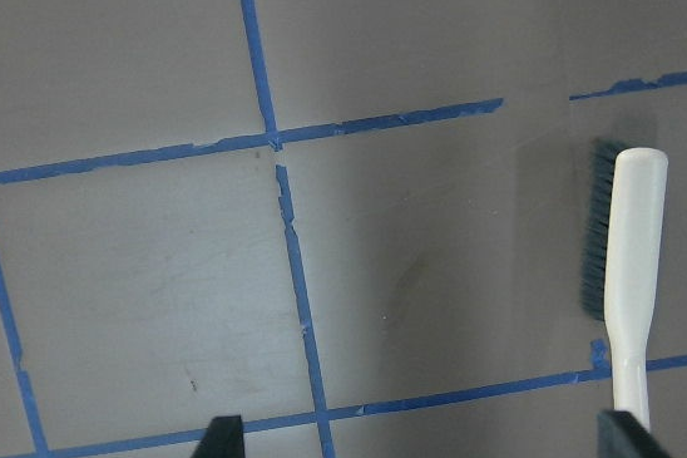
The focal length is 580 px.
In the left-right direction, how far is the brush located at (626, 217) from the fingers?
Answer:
Right 17.1 cm.
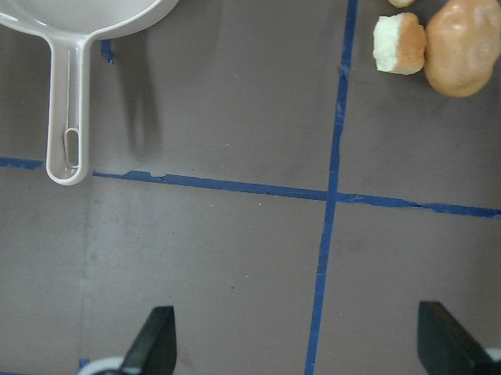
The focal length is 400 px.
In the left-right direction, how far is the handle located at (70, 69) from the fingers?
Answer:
Left 17.7 cm.
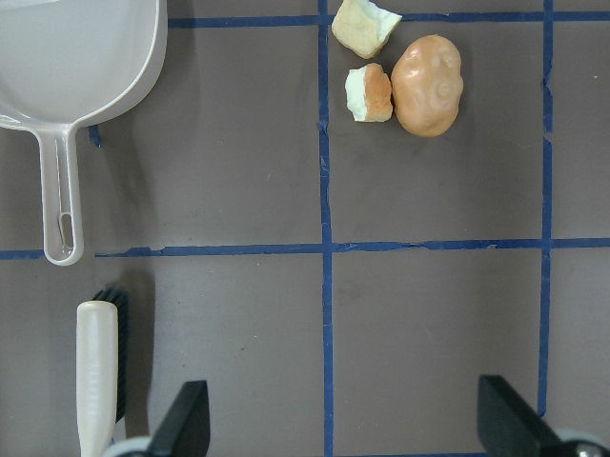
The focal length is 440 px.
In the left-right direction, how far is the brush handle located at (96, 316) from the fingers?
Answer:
Left 21.5 cm.
